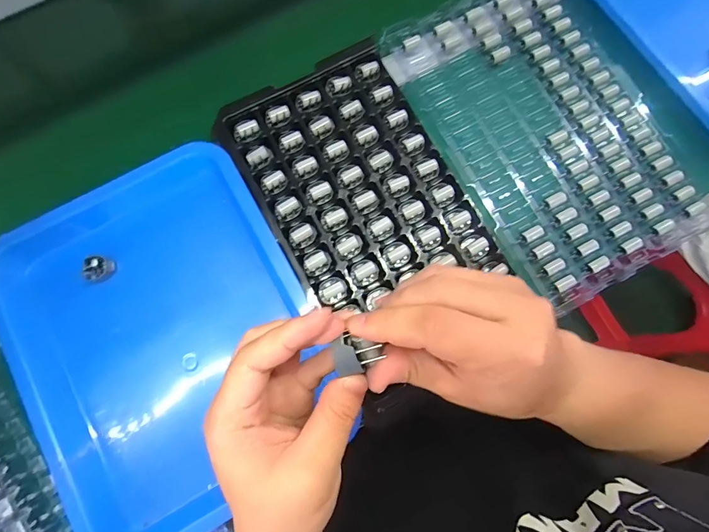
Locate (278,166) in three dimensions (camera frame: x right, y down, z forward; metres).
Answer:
(-0.080, -0.106, 0.393)

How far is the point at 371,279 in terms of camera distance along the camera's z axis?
0.39m

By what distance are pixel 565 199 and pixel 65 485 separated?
54.7cm

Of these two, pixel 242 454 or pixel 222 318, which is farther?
pixel 222 318

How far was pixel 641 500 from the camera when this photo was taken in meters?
0.24

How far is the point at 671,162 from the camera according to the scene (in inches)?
15.95

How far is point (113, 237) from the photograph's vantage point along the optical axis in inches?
16.01

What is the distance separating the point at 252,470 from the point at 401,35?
0.45 metres

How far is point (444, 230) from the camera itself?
0.39 metres

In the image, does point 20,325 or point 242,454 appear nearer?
point 242,454

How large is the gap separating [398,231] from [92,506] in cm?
37.3

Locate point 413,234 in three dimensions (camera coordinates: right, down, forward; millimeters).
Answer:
(60, -33, 383)

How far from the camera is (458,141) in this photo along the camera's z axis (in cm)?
41.1

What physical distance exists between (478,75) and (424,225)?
0.625 ft

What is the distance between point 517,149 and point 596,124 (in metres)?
0.10

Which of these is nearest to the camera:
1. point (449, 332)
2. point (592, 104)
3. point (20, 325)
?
point (449, 332)

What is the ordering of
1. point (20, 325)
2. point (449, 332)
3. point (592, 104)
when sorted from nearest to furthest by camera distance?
1. point (449, 332)
2. point (20, 325)
3. point (592, 104)

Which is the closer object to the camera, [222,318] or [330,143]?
[330,143]

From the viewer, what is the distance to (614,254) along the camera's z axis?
394 mm

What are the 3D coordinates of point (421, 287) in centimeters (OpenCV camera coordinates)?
(3.6, 1.1, 20.3)

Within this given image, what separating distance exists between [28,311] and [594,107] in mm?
633

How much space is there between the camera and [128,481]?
0.37 metres

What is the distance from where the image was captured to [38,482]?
0.34 meters
